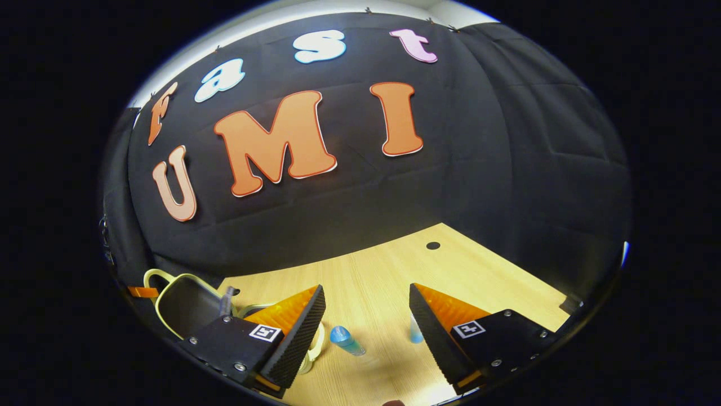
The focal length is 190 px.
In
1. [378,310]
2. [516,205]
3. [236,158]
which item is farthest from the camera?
[516,205]

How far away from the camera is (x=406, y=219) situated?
0.69 meters

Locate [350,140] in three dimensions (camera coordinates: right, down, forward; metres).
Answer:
(-0.032, -0.236, 0.524)

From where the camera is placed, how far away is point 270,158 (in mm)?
483

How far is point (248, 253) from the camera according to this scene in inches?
23.69

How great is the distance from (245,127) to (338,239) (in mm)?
546

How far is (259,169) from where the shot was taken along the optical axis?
487 millimetres

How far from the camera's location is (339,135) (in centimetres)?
50.8

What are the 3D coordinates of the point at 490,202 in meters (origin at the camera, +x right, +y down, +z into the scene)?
(0.558, -0.027, 0.635)

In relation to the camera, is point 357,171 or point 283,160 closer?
point 283,160

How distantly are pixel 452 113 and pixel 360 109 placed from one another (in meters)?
0.38

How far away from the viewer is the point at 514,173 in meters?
0.51

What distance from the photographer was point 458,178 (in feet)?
2.21

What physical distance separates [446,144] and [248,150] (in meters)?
0.70

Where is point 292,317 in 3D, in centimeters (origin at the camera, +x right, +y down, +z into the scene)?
(-4.4, 7.9, 9.0)

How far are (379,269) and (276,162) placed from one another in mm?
507

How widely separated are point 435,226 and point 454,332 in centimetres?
72.9

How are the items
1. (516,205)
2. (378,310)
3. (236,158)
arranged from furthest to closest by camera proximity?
(516,205), (236,158), (378,310)

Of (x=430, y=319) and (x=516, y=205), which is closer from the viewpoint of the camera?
(x=430, y=319)

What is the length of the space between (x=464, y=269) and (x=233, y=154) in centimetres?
81.6

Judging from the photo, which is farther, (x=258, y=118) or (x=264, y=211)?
(x=264, y=211)

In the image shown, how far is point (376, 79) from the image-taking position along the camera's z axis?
0.46 metres

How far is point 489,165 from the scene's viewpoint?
587 mm
